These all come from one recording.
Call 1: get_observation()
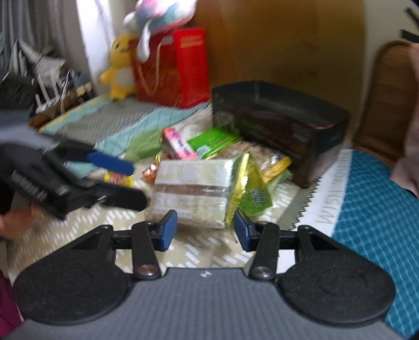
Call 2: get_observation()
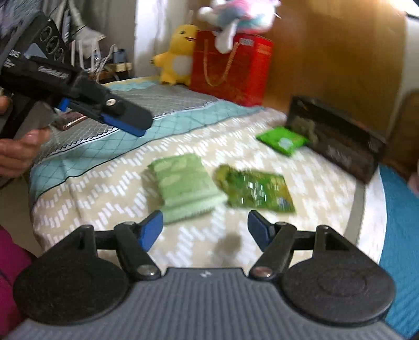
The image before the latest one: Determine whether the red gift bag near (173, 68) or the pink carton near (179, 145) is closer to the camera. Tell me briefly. It looks like the pink carton is nearer.
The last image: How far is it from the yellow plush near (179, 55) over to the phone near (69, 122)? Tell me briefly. Best guess: 40cm.
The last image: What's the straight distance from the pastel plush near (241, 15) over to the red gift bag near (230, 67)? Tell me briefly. approx 15cm
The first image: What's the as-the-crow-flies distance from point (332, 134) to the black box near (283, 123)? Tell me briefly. Approximately 6cm.
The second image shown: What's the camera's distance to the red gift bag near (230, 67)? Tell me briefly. Estimated at 46cm.
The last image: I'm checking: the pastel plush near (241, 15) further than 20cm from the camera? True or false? true
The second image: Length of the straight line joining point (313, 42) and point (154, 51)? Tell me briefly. roughly 67cm
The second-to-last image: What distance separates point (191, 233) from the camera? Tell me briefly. 19cm, roughly.
